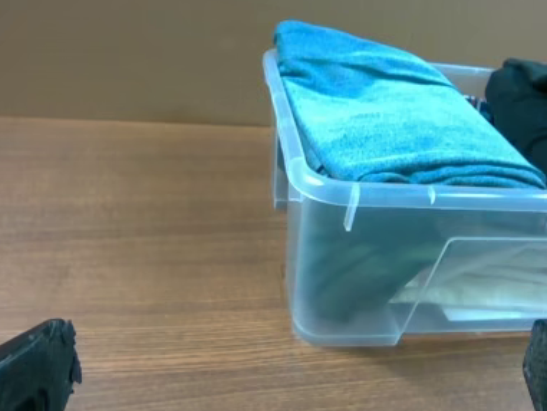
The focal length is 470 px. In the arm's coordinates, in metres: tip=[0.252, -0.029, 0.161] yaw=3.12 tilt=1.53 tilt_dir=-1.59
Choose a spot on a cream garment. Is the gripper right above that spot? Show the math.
Cream garment: at (530, 276)
Spot straight below the gripper: below the image
Error right in the image: about 0.168 m
Error up in the image: about 0.176 m
Image right, in the arm's axes = (cos(yaw), sin(yaw)) = (cos(3.12), sin(3.12)) = (-1.000, 0.022)
Image up, in the arm's axes = (-sin(yaw), cos(yaw)) = (-0.022, -1.000)
Move = error right * image right + error up * image up = 0.168 * (-1.000, 0.022) + 0.176 * (-0.022, -1.000) = (-0.172, -0.172) m
New position = tip + move = (0.252, -0.029) + (-0.172, -0.172) = (0.080, -0.201) m
Length of the move = sqrt((-0.172)^2 + (-0.172)^2) = 0.243 m
Lined up (within 0.02 m)? 0.243 >= 0.02, so no
